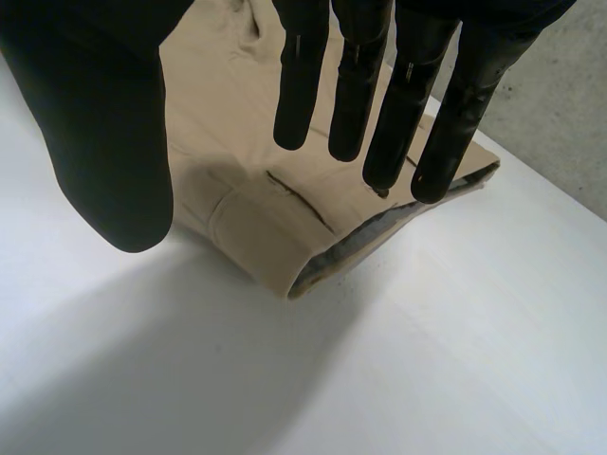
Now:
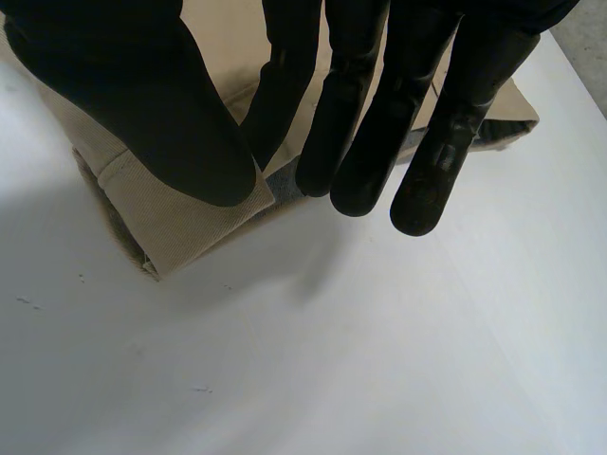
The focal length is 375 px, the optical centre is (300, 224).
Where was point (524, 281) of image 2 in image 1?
[546, 359]
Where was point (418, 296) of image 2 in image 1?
[452, 431]
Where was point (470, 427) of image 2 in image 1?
out of view
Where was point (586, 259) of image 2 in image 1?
[587, 307]
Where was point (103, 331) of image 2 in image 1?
out of view
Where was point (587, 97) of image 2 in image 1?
[505, 152]
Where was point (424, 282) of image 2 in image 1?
[451, 410]
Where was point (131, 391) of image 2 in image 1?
out of view
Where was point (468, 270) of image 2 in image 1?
[488, 372]
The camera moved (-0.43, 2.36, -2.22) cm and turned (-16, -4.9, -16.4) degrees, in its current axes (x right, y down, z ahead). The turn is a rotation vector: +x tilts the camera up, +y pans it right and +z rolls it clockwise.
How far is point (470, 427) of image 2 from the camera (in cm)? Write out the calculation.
Match in image 1: out of view, so can't triangulate
Depth by eye ≈ 19.6 cm
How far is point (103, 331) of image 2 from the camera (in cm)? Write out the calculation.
Match in image 1: out of view, so can't triangulate
Depth by eye ≈ 12.2 cm
